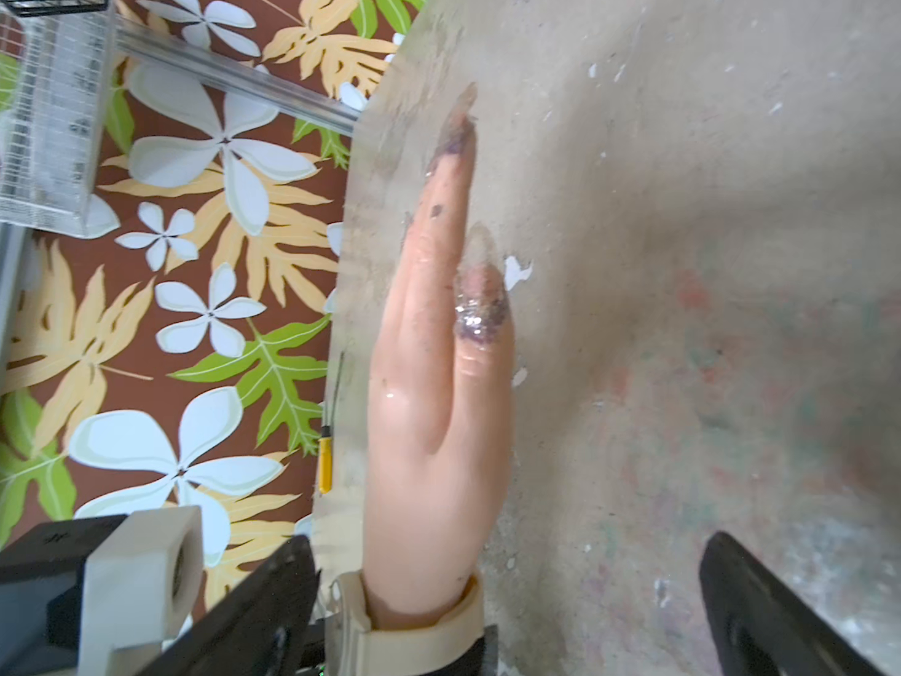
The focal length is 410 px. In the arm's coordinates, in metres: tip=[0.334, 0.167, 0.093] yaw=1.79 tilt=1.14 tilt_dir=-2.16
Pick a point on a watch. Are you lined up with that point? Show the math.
Watch: pixel (366, 654)
Spot straight below the gripper: (716, 521)
Offset right in the picture ≈ -0.072 m
Offset up in the picture ≈ -0.042 m
Picture right, in the arm's axes = (cos(yaw), sin(yaw)) = (cos(1.79), sin(1.79)) = (-0.217, 0.976)
Picture up, in the arm's axes = (-sin(yaw), cos(yaw)) = (-0.976, -0.217)
Move = offset right * picture right + offset up * picture up = -0.072 * (-0.217, 0.976) + (-0.042) * (-0.976, -0.217) = (0.057, -0.061) m
Goal = tip + move = (0.334, 0.167) + (0.057, -0.061) = (0.391, 0.106) m
Distance to move = sqrt(0.057^2 + (-0.061)^2) = 0.083 m
Lined up (within 0.02 m)? 0.083 >= 0.02, so no
